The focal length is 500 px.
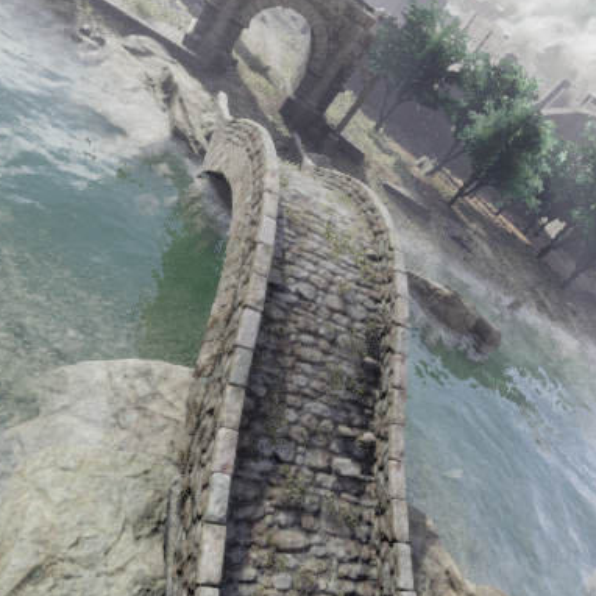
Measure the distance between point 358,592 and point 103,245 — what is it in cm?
1045

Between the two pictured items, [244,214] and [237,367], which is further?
[244,214]

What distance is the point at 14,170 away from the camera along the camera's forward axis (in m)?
13.9

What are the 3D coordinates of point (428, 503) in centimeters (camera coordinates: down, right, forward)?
(567, 367, 1461)

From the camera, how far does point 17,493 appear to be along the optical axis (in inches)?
292

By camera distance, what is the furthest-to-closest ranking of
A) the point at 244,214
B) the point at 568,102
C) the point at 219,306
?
the point at 568,102, the point at 244,214, the point at 219,306

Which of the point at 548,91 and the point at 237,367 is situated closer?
the point at 237,367

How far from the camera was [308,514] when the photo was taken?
9439 millimetres

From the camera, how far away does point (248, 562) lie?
27.7ft

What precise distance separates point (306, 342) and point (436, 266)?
19.1 metres

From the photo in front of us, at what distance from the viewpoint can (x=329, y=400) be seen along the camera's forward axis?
10.6 meters

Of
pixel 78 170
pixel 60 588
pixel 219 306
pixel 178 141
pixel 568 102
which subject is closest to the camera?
pixel 60 588

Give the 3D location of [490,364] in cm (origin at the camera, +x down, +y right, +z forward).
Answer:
(302, 914, 2401)

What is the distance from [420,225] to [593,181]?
52.3 feet

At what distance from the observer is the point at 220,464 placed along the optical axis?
26.9ft

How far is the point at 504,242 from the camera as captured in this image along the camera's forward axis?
124 feet

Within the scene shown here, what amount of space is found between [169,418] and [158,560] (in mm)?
2471

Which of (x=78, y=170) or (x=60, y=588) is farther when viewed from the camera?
(x=78, y=170)

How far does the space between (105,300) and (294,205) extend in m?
5.31

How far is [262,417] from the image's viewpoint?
963cm

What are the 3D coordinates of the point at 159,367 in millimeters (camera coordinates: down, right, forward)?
(1379, -2853, 10526)

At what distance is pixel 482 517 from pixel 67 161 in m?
17.0

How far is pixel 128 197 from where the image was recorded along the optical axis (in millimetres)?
16103
